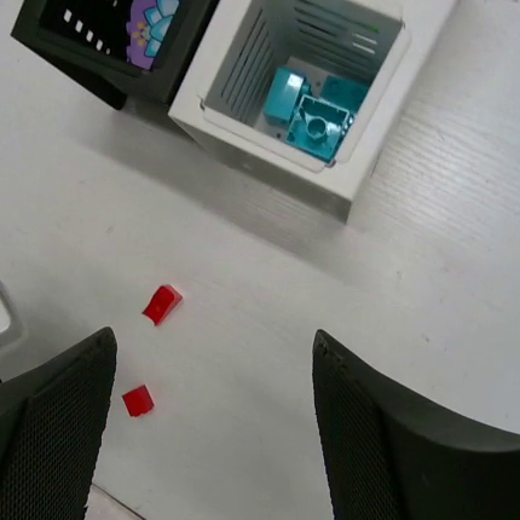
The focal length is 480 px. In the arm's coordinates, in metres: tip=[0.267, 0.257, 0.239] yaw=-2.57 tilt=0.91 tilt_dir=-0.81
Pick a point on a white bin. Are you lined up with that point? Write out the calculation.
White bin: pixel (373, 38)
Where the gripper would land if lowered straight down: (292, 309)
Error right in the image ≈ 0.054 m
Error up in the image ≈ 0.151 m
Image right, in the arm's axes = (cos(yaw), sin(yaw)) = (cos(-2.57), sin(-2.57)) = (-0.841, -0.541)
Image up, in the arm's axes = (-sin(yaw), cos(yaw)) = (0.541, -0.841)
Move = error right × image right + error up × image up = 0.054 × (-0.841, -0.541) + 0.151 × (0.541, -0.841) = (0.036, -0.156) m
Goal = tip + move = (0.267, 0.257) + (0.036, -0.156) = (0.303, 0.101) m
Distance to move = √(0.036² + (-0.156)²) = 0.160 m
Lined up (within 0.02 m)? 0.160 ≥ 0.02, so no
